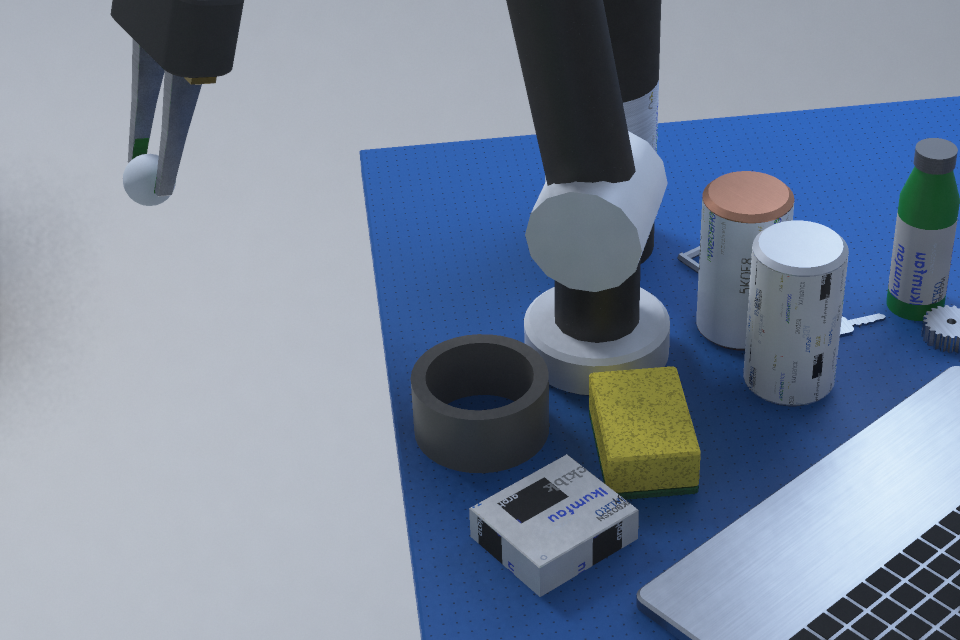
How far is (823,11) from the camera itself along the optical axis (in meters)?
3.620

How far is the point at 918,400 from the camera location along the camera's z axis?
4.208 feet

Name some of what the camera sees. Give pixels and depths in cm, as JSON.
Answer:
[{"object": "can", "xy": [794, 312], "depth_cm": 124.6}, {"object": "box", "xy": [553, 524], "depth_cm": 117.0}]

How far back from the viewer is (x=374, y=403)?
2.668 metres

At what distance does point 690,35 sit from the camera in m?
3.557

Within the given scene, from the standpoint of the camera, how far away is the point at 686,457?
120.8 centimetres

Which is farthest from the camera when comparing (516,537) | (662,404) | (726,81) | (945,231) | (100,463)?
(726,81)

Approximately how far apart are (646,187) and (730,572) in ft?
0.915

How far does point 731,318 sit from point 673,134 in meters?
0.321

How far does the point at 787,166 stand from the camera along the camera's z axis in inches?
61.45

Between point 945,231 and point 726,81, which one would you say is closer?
point 945,231

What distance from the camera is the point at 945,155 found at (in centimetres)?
130.3

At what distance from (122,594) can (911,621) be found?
4.805 feet

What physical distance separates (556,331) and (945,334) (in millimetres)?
289

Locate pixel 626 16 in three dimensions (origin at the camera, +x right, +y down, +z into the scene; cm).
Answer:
(10.6, -22.0, 130.7)

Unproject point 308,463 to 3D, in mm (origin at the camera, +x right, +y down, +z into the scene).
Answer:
(-243, 204, 2564)

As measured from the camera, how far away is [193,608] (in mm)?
2342
